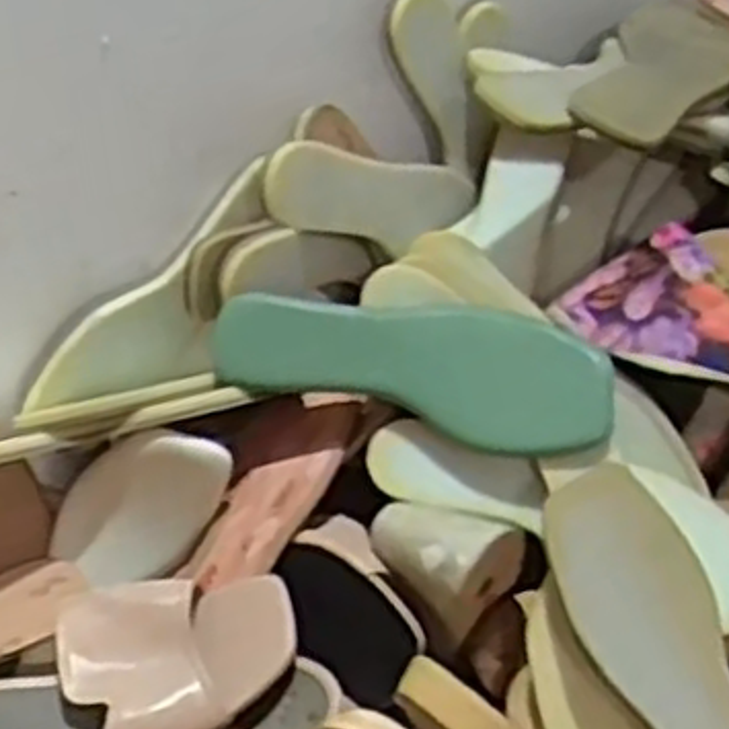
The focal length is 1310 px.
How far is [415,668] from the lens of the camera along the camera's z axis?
66.8cm

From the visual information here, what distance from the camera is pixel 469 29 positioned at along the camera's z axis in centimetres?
88.1

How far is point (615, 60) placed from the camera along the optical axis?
33.60 inches

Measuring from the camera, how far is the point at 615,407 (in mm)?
762

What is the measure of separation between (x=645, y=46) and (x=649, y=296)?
20.0 centimetres

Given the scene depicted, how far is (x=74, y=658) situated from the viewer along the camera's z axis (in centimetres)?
72.2

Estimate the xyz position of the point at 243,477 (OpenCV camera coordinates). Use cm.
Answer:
(-7.6, 7.1, 81.6)

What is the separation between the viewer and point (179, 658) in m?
0.727

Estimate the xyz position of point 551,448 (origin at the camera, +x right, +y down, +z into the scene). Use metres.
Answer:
(0.107, 0.049, 0.759)

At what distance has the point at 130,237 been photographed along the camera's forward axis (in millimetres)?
807

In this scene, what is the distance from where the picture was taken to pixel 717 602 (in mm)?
696

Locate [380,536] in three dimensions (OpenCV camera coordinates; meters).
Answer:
(0.010, 0.102, 0.769)

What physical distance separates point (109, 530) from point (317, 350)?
0.551ft

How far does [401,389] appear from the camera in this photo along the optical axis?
79.0 cm

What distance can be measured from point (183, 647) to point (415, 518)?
0.497 ft

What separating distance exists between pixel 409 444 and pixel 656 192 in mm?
268

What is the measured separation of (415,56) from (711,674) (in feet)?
1.379
